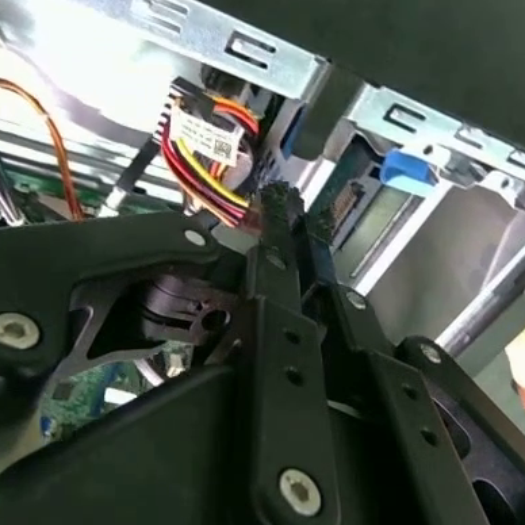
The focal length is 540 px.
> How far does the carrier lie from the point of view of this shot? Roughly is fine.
7 inches
